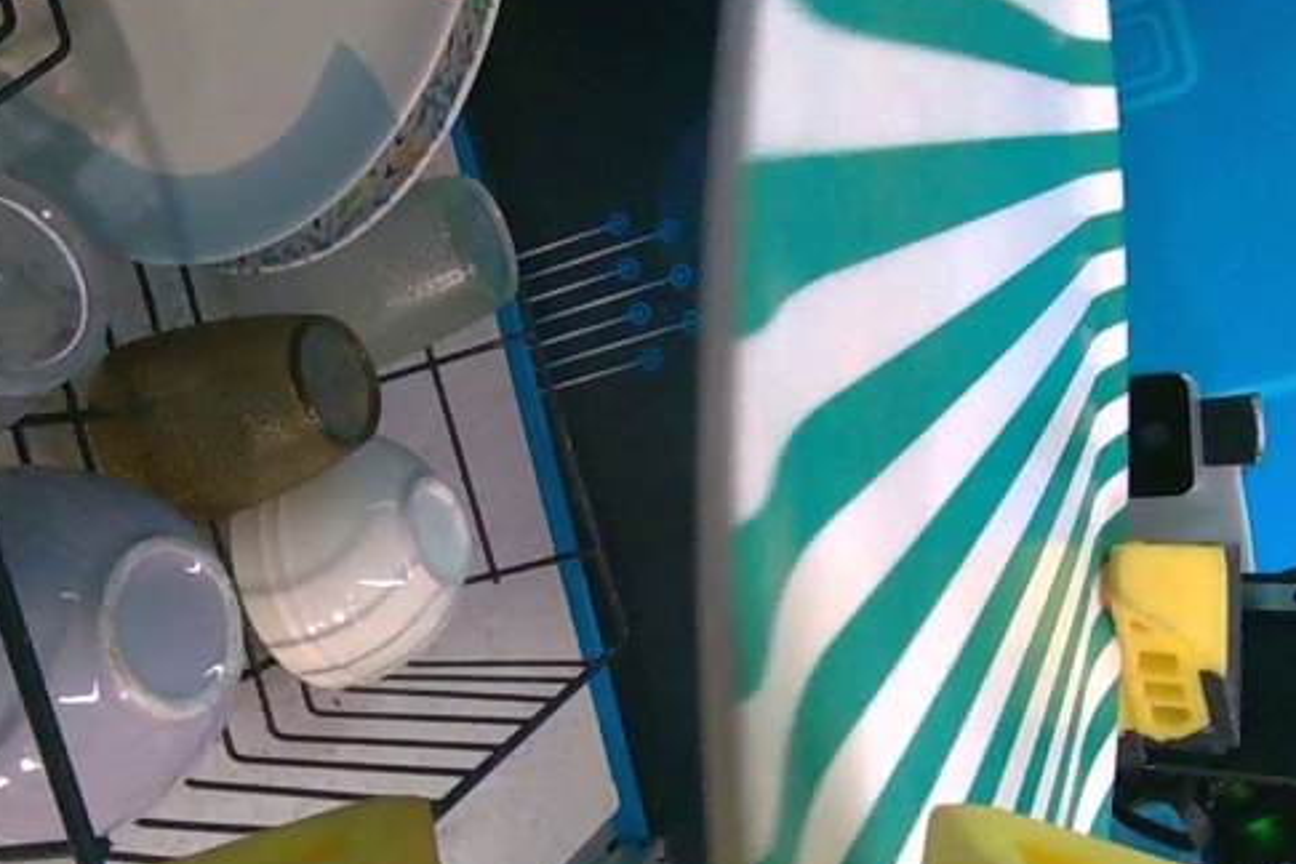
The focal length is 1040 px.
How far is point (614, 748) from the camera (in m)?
0.808
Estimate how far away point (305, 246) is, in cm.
32.1
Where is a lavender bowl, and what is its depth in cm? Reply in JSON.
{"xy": [81, 596], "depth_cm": 26.7}
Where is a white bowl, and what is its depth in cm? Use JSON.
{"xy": [361, 556], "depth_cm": 40.9}
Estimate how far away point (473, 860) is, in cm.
56.6
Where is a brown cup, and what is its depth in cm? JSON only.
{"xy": [238, 414], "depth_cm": 35.1}
